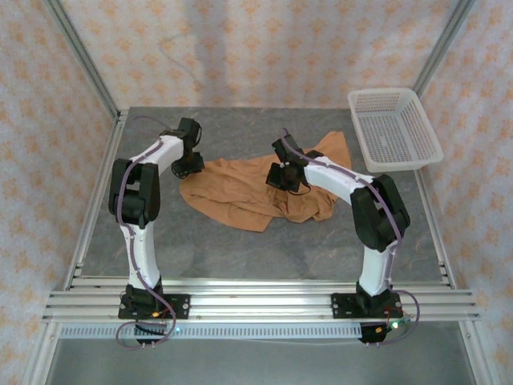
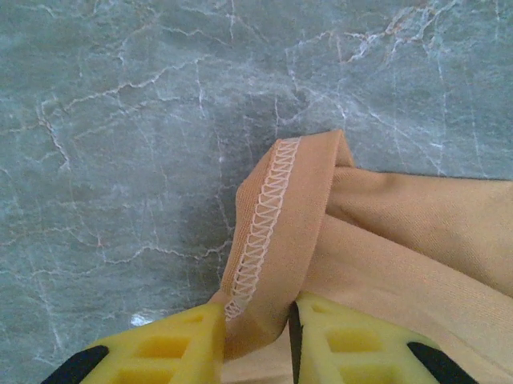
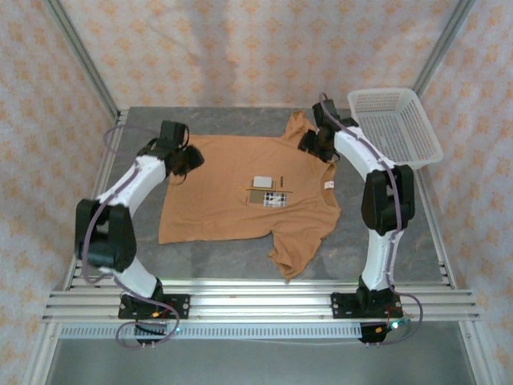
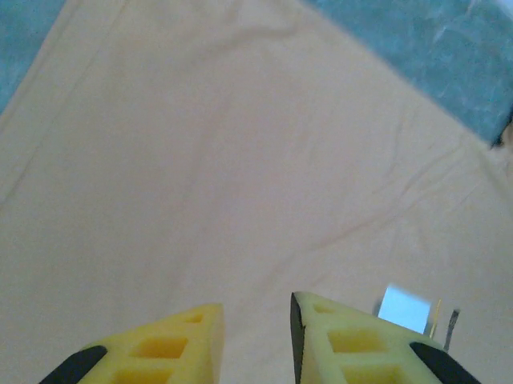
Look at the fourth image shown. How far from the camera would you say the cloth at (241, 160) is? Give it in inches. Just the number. 8.8
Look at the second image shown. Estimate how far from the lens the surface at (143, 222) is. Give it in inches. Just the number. 4.1
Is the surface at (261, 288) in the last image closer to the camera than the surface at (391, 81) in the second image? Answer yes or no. no
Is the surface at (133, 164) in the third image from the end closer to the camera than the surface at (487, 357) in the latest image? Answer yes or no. yes
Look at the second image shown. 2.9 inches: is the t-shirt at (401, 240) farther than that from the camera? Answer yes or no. yes
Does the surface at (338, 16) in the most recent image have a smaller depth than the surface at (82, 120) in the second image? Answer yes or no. no
